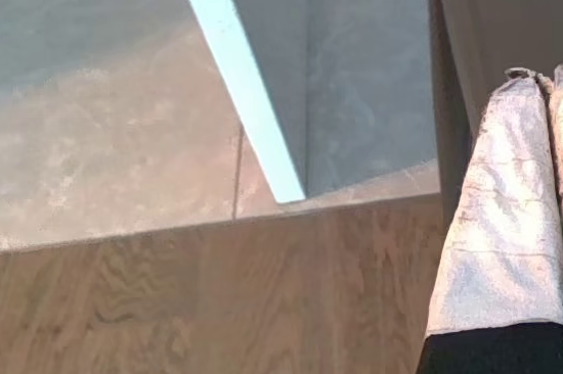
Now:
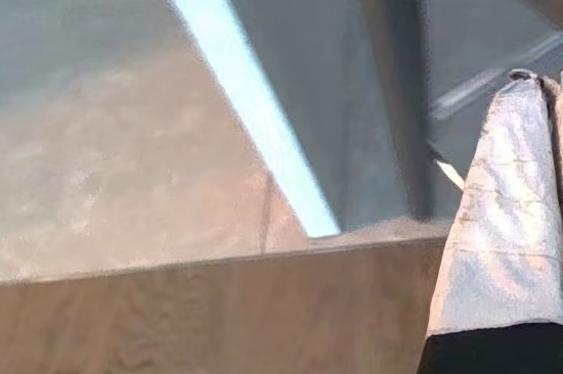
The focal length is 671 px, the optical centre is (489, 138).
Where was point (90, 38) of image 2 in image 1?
[64, 42]
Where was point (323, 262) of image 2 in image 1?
[291, 223]
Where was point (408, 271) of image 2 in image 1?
[369, 227]
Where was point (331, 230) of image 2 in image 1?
[298, 196]
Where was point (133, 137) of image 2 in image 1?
[108, 125]
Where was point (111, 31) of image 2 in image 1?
[84, 36]
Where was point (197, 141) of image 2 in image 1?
[169, 126]
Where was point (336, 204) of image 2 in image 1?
[302, 175]
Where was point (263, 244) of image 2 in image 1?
[234, 211]
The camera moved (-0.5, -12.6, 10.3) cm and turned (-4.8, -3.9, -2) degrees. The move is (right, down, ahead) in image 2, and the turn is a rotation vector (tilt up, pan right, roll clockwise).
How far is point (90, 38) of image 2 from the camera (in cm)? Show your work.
Match in image 1: (64, 42)
Lens distortion: small
Corrected for the turn = (64, 42) rotated by (4.8, 3.9, 2) degrees = (124, -25)
Disparity in y = -25 - 38 = -63 px
Pixels from centre = -25 - 138 = -163 px
Depth = (focal length * move down - pixels from centre * move ahead) / disparity = (671 * (-12.6) - (-163) * 10.3) / (-63) = (-8454.6 - (-1678.9)) / (-63) = -6775.7 / (-63) = 107.6 cm
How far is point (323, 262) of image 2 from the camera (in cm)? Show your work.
Match in image 1: (291, 223)
Lens distortion: small
Corrected for the turn = (291, 223) rotated by (4.8, 3.9, 2) degrees = (339, 159)
Disparity in y = 159 - 262 = -103 px
Pixels from centre = 159 - 138 = 21 px
Depth = (focal length * move down - pixels from centre * move ahead) / disparity = (671 * (-12.6) - 21 * 10.3) / (-103) = (-8454.6 - 216.3) / (-103) = -8670.9 / (-103) = 84.2 cm
